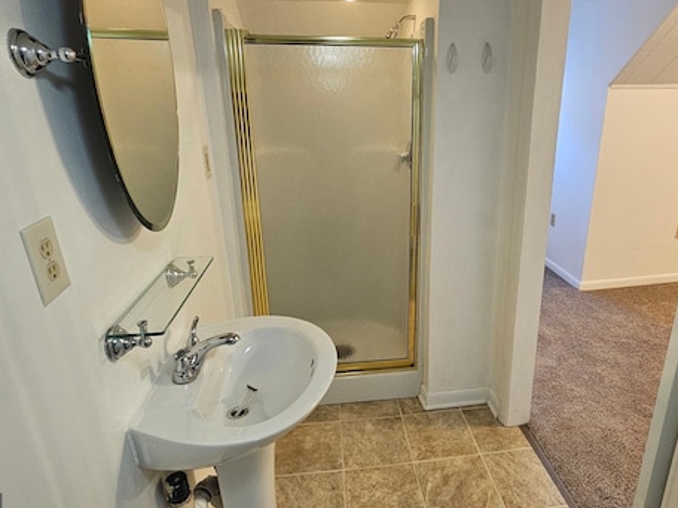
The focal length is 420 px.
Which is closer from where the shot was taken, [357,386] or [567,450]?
[567,450]

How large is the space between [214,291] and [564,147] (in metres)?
3.09

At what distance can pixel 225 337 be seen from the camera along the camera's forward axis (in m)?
1.20

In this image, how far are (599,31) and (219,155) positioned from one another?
280 cm

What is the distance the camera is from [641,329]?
2.71m

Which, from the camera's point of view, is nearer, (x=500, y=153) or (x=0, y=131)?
(x=0, y=131)

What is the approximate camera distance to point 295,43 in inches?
73.1

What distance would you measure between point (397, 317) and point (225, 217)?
1014 mm

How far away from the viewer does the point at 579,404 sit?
6.80ft

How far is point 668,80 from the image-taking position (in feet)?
8.88

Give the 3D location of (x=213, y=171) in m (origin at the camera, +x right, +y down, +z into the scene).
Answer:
(-0.53, -0.36, 1.87)

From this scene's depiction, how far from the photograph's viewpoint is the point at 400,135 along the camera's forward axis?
1.97 m

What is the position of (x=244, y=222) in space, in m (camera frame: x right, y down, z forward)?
(-0.44, -0.15, 2.06)

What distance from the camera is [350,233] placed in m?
2.13

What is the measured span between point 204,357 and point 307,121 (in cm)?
121

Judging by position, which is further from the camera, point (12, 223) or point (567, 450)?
point (567, 450)

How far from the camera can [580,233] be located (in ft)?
10.6

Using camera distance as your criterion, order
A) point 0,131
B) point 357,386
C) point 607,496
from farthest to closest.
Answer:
point 357,386, point 607,496, point 0,131

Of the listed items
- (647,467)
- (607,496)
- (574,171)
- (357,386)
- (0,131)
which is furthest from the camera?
(574,171)

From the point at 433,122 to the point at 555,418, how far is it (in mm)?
1592

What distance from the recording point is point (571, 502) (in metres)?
1.56

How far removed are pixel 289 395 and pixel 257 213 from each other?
103 centimetres

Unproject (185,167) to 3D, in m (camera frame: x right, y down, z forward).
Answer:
(-0.51, -0.30, 1.49)
